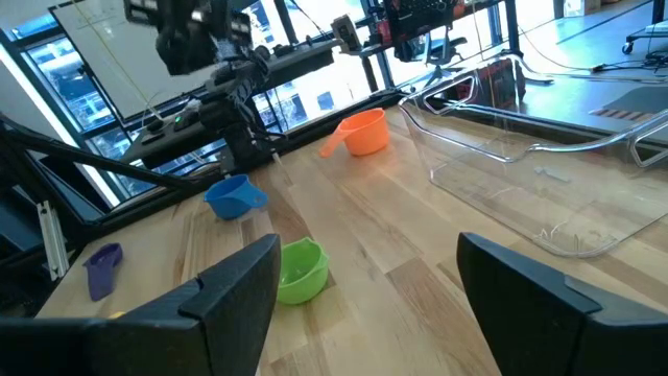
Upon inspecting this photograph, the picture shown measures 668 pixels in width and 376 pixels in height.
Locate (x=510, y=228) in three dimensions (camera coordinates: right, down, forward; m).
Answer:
(0.164, 0.037, 0.323)

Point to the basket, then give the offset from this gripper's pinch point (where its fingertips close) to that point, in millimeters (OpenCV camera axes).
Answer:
[532, 179], offset (205, -30, 267)

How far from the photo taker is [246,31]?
567 mm

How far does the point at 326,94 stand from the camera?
309.1 cm

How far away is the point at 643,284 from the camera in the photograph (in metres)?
0.235

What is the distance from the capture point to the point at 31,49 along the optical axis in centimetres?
274.5

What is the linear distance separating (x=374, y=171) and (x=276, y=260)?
1.431 feet

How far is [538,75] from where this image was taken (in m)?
3.033

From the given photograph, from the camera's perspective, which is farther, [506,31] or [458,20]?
[506,31]

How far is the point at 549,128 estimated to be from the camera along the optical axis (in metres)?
0.428

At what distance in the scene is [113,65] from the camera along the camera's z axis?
9.198ft

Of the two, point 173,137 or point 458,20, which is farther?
point 458,20

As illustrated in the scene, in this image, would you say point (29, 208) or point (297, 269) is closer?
point (297, 269)

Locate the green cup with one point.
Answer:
[300, 273]

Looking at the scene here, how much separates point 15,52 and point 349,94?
2744mm

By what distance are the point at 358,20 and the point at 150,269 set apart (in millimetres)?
3109

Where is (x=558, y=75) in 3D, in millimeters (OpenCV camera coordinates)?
(1879, -977, 2868)

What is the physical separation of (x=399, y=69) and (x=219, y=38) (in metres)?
3.082

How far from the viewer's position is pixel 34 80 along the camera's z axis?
278.2 cm
